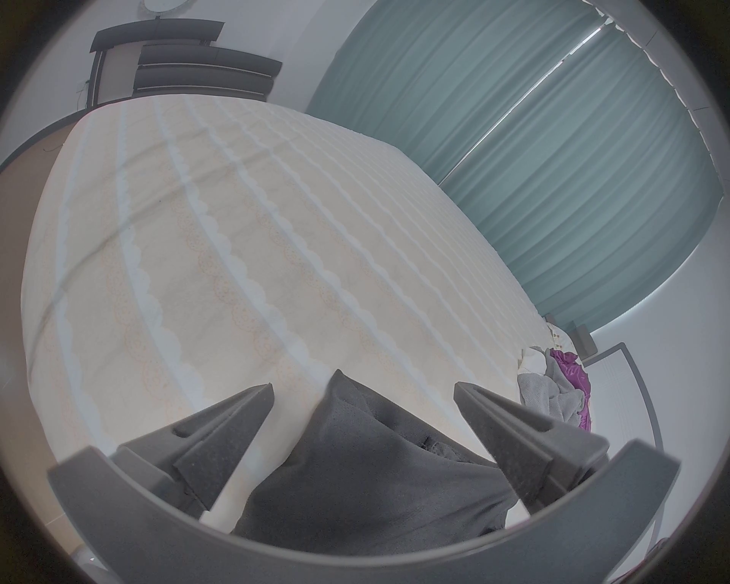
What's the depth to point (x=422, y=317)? About 259 millimeters.
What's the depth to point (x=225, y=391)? About 104 millimeters.
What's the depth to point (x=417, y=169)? About 1018 millimeters.
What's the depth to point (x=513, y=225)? About 1130 millimeters.
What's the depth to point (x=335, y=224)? About 262 millimeters.
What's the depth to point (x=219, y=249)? About 151 millimeters.
